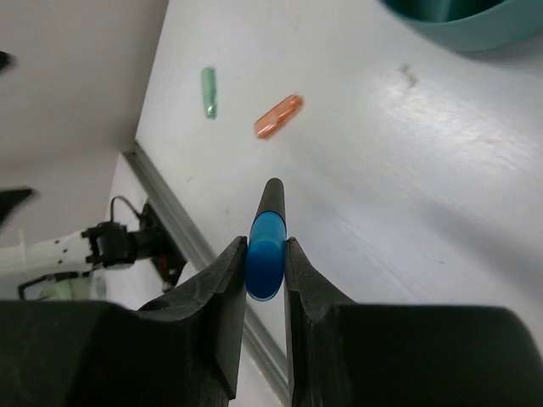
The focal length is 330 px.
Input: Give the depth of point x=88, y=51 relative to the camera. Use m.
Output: 0.676 m
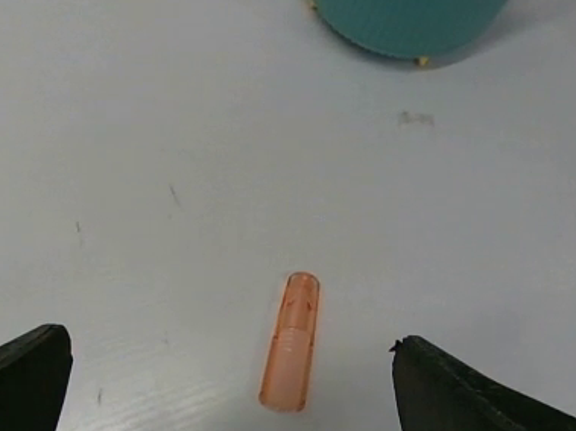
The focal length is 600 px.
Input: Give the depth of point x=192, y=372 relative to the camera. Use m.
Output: 0.346 m
